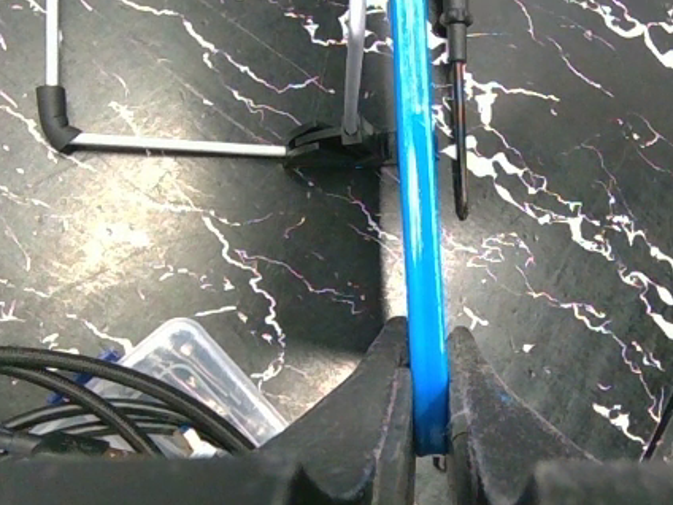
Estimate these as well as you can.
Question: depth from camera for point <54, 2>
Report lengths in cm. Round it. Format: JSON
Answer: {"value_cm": 31}

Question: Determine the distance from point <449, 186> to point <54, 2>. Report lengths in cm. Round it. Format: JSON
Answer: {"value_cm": 20}

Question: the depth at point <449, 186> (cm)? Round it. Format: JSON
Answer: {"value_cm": 35}

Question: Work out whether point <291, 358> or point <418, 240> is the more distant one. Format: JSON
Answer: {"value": "point <291, 358>"}

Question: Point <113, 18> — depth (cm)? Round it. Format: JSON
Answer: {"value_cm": 32}

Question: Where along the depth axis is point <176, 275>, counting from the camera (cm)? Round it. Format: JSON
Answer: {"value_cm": 31}

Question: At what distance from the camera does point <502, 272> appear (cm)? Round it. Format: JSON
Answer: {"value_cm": 35}

